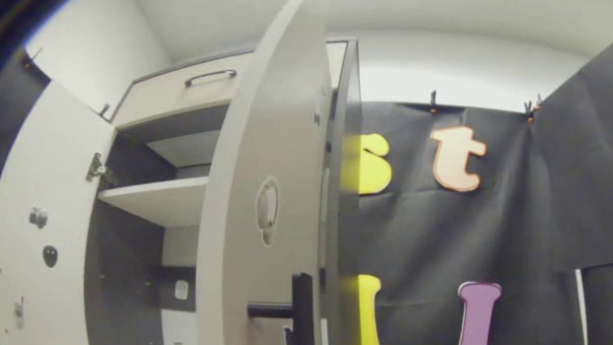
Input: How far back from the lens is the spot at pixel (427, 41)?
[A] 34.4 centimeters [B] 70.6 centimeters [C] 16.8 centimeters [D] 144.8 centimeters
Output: [D] 144.8 centimeters
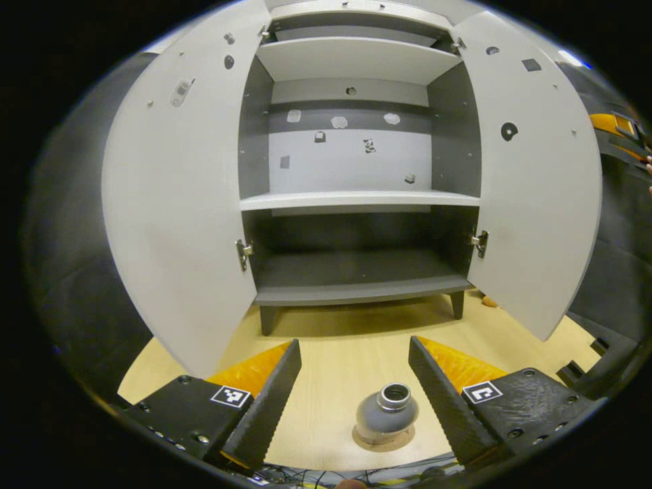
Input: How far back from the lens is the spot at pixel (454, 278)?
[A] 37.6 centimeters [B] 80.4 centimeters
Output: [A] 37.6 centimeters
